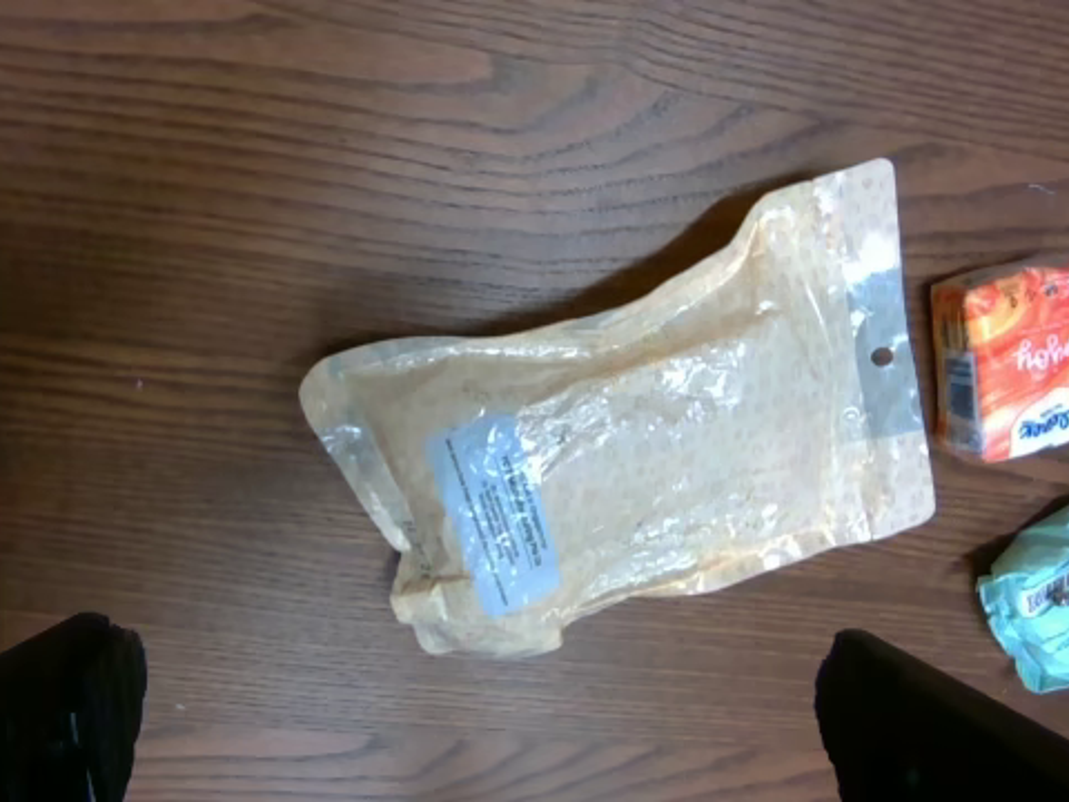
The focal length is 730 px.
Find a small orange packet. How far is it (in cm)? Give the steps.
Pixel: (1012, 310)
Edge pixels: (1011, 264), (1019, 455)
Size in the image = √((1019 - 1011)² + (455 - 264)²) = 191 px
Real size ≈ 7.7 cm
Depth = focal length × real size / size in the image = 730 × 7.7 / 191 = 29.4 cm
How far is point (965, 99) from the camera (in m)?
0.286
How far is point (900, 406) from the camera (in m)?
0.291
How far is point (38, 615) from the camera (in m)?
0.289
